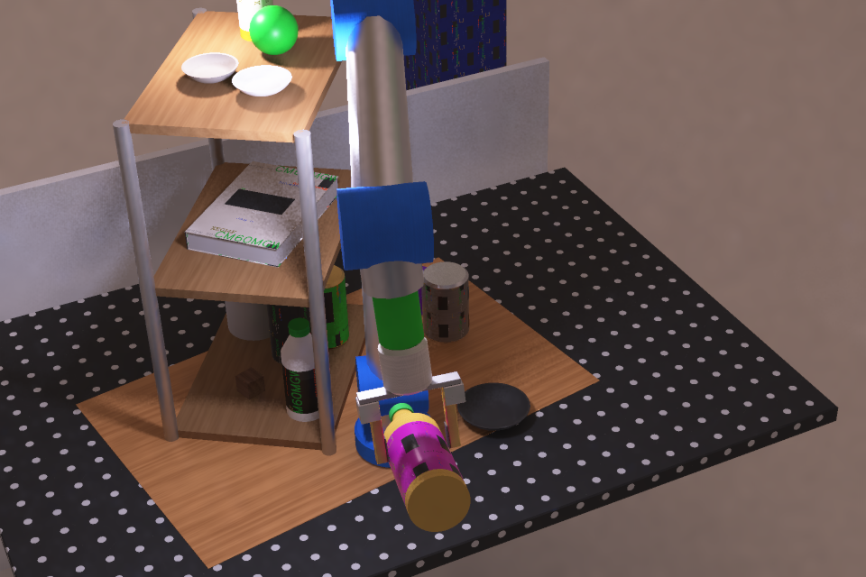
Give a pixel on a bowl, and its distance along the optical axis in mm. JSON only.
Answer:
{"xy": [262, 80], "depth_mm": 1982}

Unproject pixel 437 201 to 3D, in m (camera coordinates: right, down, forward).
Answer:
(0.009, -0.164, 2.834)

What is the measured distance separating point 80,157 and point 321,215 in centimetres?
211.5

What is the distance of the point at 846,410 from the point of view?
3.144 m

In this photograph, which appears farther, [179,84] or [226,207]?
[226,207]

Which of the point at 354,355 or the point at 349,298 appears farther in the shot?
the point at 349,298

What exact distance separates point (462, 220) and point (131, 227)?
32.43 inches

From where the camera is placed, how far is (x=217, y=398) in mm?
2247

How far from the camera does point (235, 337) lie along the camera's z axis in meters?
2.372

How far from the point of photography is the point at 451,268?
2345mm

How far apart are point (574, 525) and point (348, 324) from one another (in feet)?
2.460

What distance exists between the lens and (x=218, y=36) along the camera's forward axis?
2.108 m

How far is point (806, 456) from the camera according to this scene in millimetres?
3028

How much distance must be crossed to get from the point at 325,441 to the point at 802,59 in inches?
111.34

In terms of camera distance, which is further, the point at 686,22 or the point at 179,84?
the point at 686,22

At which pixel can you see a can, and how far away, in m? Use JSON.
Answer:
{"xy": [446, 302], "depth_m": 2.320}

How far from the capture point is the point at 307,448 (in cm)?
216.6

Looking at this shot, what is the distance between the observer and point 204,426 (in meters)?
2.192

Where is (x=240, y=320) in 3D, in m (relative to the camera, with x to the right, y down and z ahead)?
(-0.301, 0.050, 2.347)
